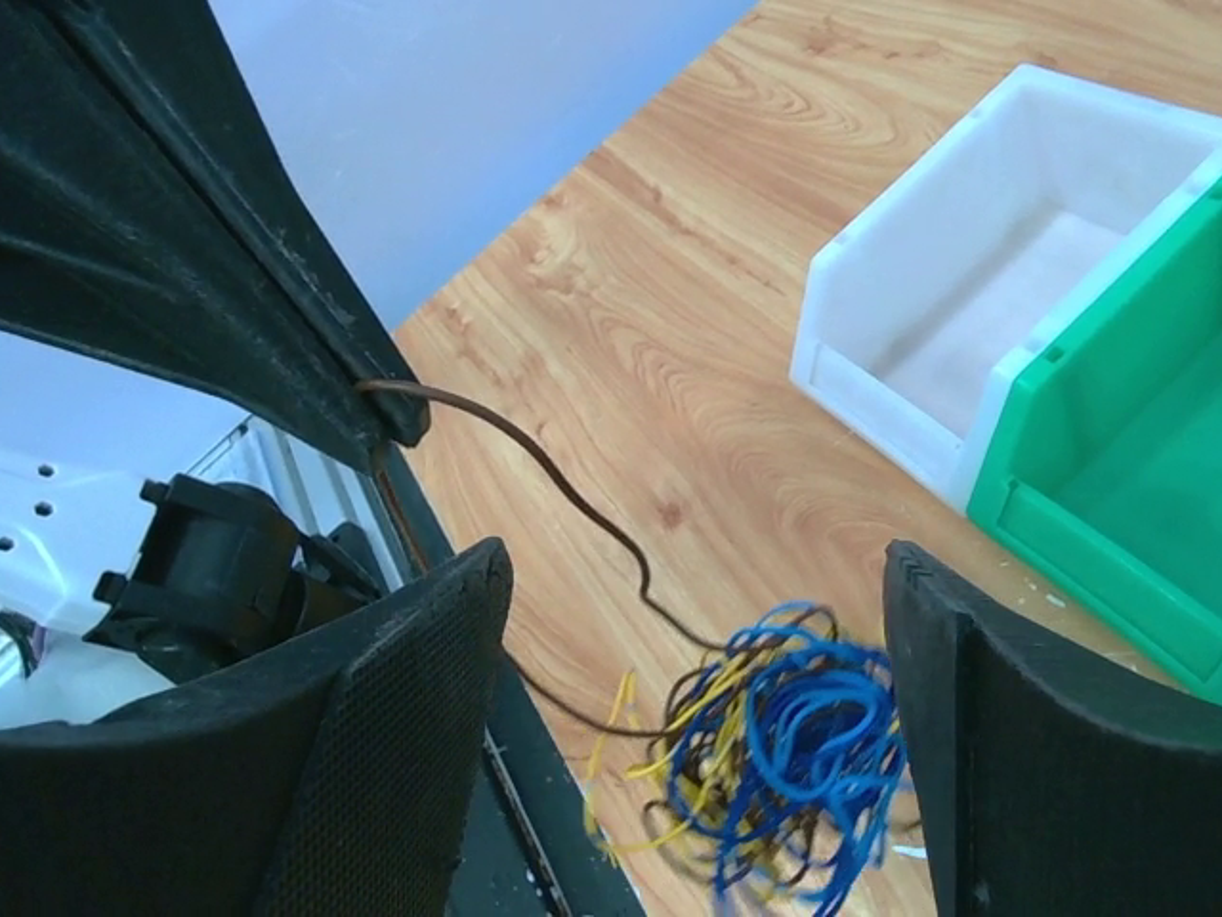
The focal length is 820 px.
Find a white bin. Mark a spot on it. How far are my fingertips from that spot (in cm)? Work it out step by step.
Where the fingertips would meet: at (698, 562), depth ≈ 14.9 cm
White bin: at (978, 256), depth ≈ 43.3 cm
Forward = object depth - fingertip depth = 43.3 - 14.9 = 28.4 cm
Right of the fingertips ≈ 13.6 cm
Down from the fingertips ≈ -12.3 cm
Distance = sqrt(forward^2 + right^2 + down^2) = sqrt(28.4^2 + 13.6^2 + (-12.3)^2) = 33.8 cm
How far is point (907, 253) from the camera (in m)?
0.400
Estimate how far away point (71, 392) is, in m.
0.608
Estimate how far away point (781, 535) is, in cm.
40.6
